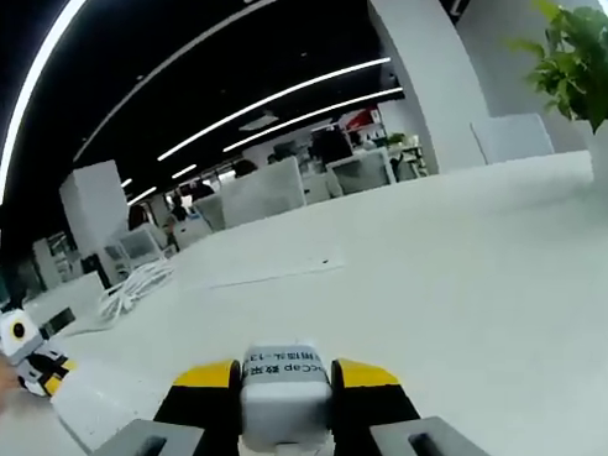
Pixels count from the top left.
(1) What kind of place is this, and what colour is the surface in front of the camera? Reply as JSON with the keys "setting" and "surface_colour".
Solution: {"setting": "office", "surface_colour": "white"}
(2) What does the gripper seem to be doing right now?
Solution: It seems to be gripping a small white block with printed text on it, just above or on the table.
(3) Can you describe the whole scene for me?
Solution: A gripper with black and yellow fingers holds a small white object with dark printing on it over a white table. Pale cables lie on the left, near part of another device with yellow and black parts, and a green plant stands at the upper right. Behind the table is an office with desks, partitions and long strip lights on a dark ceiling.
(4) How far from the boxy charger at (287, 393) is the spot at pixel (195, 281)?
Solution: 18.6in
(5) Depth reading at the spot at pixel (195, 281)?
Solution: 19.6in
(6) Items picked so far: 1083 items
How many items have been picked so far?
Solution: So far, 1083 items have been picked.
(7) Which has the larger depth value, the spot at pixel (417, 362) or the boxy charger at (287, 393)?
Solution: the spot at pixel (417, 362)
